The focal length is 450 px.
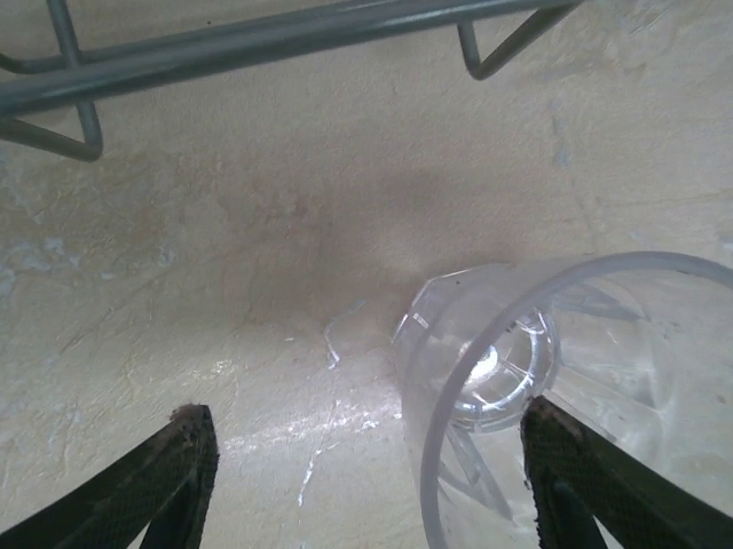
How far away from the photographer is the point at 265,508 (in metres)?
0.165

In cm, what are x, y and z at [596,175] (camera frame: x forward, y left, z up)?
(16.8, -8.9, 3.6)

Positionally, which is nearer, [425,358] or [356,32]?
[356,32]

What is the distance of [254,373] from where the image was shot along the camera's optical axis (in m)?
0.161

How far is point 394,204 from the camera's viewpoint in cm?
16.3

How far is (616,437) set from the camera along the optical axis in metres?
0.181

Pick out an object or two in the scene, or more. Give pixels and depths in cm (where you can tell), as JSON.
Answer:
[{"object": "clear cup", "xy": [493, 378]}, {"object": "counter", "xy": [378, 217], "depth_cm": 16.3}]

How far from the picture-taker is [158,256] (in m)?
0.156

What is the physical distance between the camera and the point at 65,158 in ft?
0.492

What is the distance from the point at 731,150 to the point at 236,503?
0.231 m

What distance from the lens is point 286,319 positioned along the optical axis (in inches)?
6.36

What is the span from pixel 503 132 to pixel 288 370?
118mm

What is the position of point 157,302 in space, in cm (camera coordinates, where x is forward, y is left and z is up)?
(15.5, 7.1, -1.1)

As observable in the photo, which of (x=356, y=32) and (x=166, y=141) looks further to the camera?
(x=166, y=141)

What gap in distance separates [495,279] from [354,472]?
0.090 metres

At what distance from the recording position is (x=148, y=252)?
15.6cm
